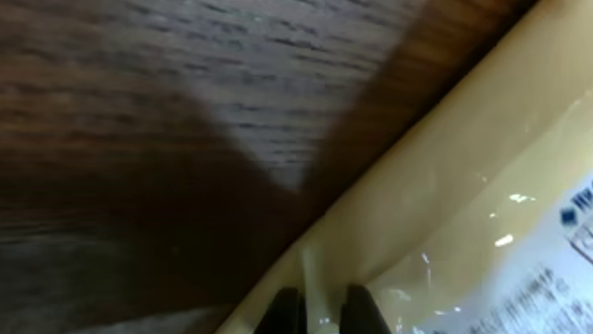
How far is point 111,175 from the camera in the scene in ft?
0.205

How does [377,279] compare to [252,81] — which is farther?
[377,279]

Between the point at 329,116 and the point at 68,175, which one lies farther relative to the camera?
the point at 329,116

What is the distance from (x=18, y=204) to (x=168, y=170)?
0.053 feet

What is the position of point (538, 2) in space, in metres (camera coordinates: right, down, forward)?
(0.041, -0.028, 0.095)

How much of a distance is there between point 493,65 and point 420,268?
3.6 centimetres

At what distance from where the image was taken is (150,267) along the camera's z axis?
0.078m

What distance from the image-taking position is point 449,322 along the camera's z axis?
0.100m

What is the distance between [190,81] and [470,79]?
52 mm

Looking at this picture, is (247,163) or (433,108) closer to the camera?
(247,163)

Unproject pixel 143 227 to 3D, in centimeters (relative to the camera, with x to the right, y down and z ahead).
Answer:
(-1.8, 0.7, 7.1)

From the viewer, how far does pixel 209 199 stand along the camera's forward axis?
0.076 metres

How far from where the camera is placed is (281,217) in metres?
0.090

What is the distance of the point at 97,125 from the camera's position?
57mm

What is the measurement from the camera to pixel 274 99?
0.071m

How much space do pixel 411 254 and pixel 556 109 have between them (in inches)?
1.37

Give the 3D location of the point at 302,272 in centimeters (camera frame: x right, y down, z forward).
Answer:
(0.1, 1.6, 9.2)

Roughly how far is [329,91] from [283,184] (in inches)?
0.64

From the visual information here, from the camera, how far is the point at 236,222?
0.083 meters

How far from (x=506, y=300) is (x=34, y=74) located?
8.6cm

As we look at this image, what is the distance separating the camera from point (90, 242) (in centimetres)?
6.7
